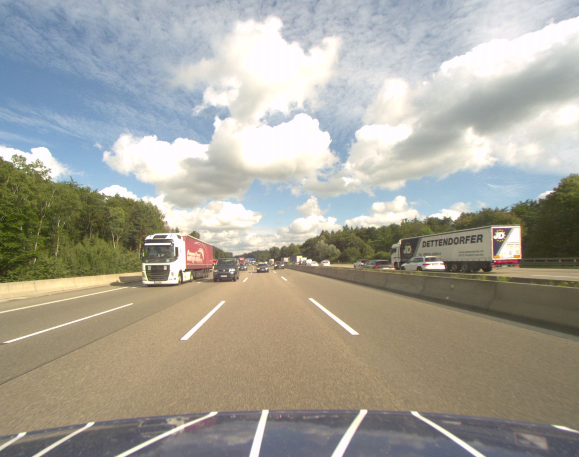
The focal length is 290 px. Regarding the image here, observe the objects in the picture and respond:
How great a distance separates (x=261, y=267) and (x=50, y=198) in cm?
3253

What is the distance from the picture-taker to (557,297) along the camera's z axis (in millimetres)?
6564

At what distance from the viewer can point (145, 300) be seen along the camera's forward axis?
12.8m

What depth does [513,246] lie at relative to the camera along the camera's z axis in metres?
24.6

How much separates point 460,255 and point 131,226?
3002 inches

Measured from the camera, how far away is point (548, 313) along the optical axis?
21.9 feet

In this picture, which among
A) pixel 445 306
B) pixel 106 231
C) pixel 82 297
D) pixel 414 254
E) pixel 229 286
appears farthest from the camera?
pixel 106 231

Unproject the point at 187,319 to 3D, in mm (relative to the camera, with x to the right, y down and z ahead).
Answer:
(-3121, 2757, 8291)

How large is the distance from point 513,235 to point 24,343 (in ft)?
99.2

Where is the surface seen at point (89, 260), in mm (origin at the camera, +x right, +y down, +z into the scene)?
(-35724, 5619, 48385)

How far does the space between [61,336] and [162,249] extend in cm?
1582

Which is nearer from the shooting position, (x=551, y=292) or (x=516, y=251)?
(x=551, y=292)

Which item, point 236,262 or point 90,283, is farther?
point 236,262

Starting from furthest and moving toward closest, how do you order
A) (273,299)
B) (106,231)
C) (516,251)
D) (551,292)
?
(106,231)
(516,251)
(273,299)
(551,292)

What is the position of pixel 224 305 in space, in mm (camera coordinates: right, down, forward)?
(-2648, 3056, 11088)

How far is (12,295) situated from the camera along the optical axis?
43.9 ft

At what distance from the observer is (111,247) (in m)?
57.8

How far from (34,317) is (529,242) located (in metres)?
32.2

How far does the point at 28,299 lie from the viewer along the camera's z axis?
13.8 meters

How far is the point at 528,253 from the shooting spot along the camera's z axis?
2458cm

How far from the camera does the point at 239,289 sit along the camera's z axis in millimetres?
17566

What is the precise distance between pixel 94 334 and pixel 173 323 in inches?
76.6
